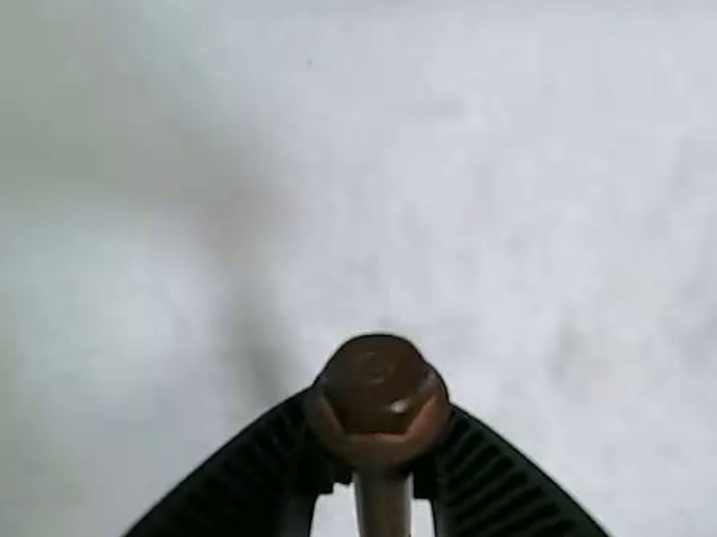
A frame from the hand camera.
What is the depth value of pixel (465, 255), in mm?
161 millimeters.
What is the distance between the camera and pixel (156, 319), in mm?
173 millimeters.
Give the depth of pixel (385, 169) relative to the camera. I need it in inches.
6 inches.
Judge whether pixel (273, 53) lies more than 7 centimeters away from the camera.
Yes.
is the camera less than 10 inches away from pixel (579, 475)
Yes.
